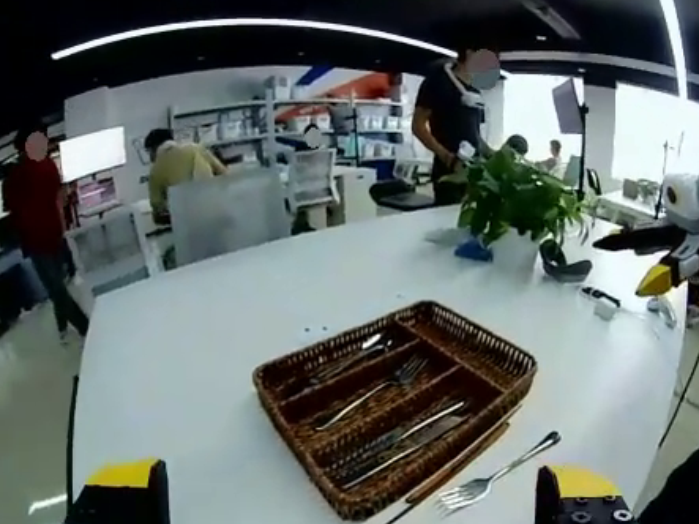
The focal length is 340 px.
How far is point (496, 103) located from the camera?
16.524 feet

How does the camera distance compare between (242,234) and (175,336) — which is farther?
(242,234)

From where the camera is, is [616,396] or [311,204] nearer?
[616,396]

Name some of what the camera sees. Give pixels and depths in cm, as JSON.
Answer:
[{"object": "potted plant", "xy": [515, 198], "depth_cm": 73.2}]

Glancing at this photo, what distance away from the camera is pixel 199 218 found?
3.836 ft

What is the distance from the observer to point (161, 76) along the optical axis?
3732mm

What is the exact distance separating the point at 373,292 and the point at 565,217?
1.734 feet

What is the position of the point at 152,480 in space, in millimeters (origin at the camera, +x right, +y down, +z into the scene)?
(-62, 64, 73)

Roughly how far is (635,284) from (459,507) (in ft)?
3.100

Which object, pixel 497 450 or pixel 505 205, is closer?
pixel 497 450

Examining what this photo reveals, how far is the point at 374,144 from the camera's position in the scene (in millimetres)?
5188

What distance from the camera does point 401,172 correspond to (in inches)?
190.78

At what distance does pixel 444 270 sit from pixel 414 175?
13.313 feet

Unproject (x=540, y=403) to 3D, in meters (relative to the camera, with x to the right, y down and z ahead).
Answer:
(0.285, 0.201, 0.403)

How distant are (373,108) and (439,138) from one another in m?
3.993

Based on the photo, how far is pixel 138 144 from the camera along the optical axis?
385.4 cm

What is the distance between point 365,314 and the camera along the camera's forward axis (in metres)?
0.663

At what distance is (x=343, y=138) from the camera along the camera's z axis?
419.9 cm
